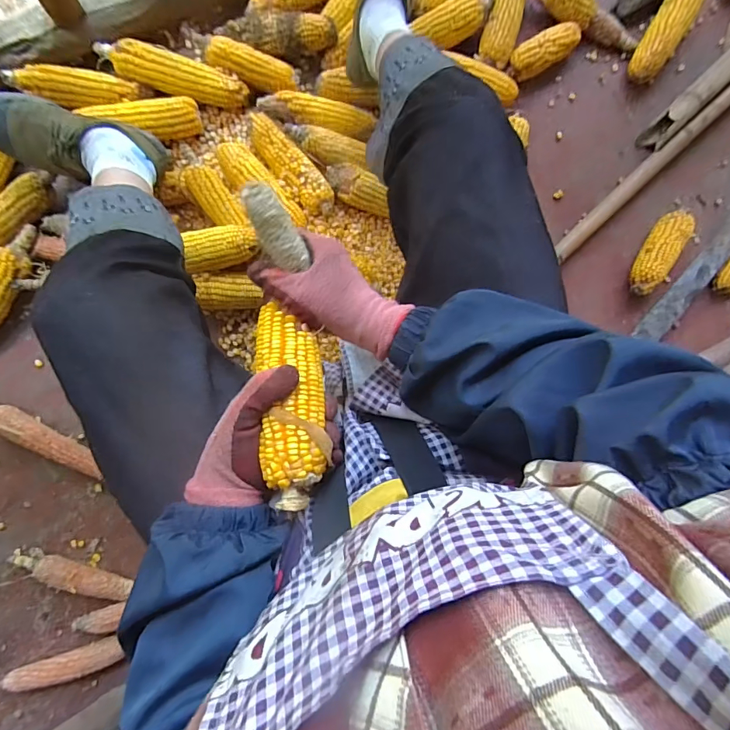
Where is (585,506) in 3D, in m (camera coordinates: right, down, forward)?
(0.095, 0.062, 0.196)

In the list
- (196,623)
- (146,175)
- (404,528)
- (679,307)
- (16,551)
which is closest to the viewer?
(404,528)

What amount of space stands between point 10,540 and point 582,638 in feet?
2.793

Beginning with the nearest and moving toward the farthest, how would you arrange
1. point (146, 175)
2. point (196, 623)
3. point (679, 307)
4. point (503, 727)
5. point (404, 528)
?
point (503, 727)
point (404, 528)
point (196, 623)
point (146, 175)
point (679, 307)

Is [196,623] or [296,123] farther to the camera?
[296,123]

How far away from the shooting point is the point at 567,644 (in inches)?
5.65

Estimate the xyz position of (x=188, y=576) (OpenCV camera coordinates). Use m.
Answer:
(-0.123, 0.147, 0.298)

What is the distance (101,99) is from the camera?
0.694m

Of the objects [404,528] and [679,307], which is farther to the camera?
[679,307]

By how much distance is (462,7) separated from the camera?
29.47 inches

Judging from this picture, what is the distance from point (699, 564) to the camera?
5.55 inches

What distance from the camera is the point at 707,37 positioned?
87.5 cm

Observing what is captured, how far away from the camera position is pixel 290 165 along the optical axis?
0.705 metres

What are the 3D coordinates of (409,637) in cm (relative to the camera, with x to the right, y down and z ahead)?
(1.6, 10.3, 16.6)

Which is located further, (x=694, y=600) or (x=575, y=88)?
(x=575, y=88)

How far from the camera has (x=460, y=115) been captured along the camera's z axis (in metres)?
0.399

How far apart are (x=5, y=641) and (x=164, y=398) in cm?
65.5

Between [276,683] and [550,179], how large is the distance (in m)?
0.887

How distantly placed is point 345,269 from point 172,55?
1.921ft

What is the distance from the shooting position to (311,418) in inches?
13.38

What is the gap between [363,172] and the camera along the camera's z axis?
72.1cm

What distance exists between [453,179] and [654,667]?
36.2 cm

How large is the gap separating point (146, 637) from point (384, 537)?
210 mm
